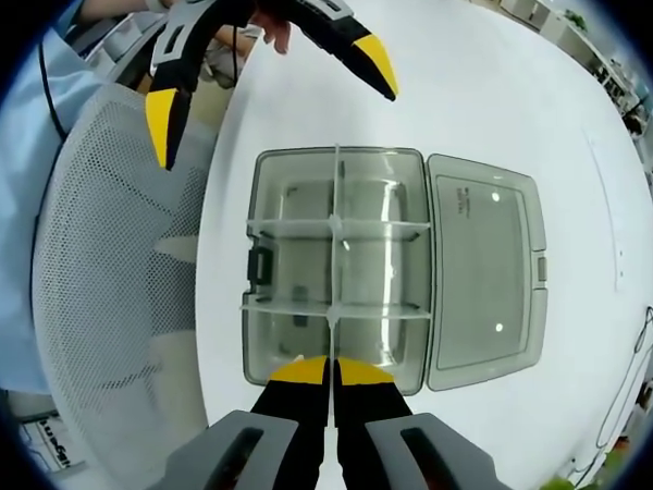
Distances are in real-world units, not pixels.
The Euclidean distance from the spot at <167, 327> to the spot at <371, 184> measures 10.0 inches.
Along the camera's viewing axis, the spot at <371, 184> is 7.2 inches out.
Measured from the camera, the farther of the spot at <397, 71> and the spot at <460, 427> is the spot at <397, 71>.
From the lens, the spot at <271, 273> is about 6.9 inches away.
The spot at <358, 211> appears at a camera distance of 7.2 inches.
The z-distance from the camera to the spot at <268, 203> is 7.6 inches.
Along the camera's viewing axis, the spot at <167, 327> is 7.8 inches out.
